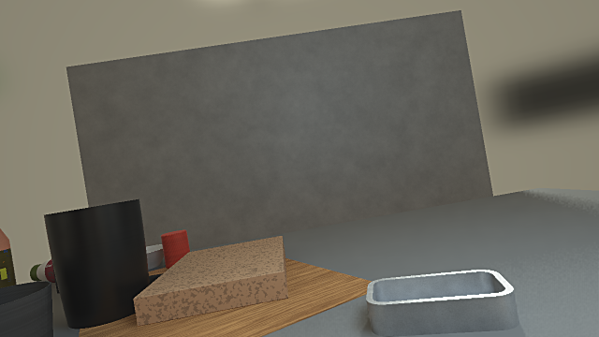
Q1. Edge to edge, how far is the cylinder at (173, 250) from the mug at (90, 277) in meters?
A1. 0.104

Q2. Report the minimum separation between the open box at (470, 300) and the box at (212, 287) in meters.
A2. 0.095

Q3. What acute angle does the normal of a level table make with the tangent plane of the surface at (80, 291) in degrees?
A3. 4

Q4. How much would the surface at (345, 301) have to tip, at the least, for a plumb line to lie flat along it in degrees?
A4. 86

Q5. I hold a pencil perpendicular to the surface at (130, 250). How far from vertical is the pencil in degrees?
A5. 88

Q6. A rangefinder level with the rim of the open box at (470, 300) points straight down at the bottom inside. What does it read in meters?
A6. 0.018

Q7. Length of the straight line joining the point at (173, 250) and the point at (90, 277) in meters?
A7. 0.227

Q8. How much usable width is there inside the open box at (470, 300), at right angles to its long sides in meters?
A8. 0.047

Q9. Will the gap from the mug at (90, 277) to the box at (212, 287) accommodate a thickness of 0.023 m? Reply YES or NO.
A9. NO

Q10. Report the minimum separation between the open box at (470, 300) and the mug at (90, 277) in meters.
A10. 0.258

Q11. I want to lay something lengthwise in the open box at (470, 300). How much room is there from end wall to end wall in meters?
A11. 0.090

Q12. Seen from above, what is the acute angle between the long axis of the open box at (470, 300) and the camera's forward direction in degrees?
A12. 77

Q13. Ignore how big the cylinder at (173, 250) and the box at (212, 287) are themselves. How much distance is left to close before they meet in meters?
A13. 0.043

